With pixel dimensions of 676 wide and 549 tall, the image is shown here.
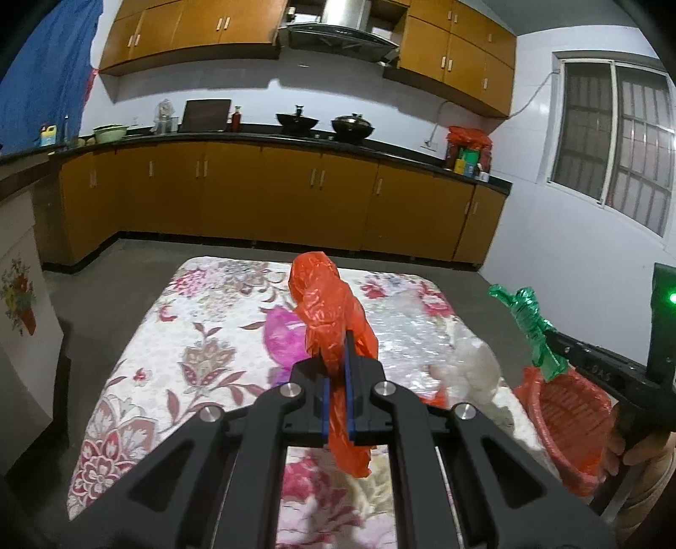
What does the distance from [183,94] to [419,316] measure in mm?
2432

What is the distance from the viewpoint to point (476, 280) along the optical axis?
77.33 inches

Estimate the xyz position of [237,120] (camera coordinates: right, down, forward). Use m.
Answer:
(-0.784, -1.227, 1.684)

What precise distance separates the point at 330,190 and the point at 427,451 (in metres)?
1.671

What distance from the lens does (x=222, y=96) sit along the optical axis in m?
1.601

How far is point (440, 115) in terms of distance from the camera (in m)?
1.906

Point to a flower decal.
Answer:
[21, 304]

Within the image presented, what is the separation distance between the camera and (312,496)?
0.167 meters

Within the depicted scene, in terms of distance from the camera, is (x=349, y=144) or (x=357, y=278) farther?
(x=349, y=144)

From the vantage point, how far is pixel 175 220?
152.6 cm

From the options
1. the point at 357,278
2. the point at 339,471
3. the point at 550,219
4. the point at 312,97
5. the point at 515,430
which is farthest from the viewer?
the point at 312,97

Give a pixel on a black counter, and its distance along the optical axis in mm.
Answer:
(262, 139), 1390 mm

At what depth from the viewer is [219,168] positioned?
1.423 m

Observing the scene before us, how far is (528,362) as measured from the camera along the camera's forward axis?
1.107m

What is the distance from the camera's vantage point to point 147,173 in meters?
1.324

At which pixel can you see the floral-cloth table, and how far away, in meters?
(178, 338), 0.300 meters

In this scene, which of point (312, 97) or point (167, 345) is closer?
point (167, 345)

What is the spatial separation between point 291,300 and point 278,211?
1314mm

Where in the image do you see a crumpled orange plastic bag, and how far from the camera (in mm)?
[325,308], 104 mm

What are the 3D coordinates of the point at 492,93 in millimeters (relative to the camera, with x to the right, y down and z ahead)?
(1327, -1546, 1486)

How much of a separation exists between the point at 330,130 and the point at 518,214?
166.8cm
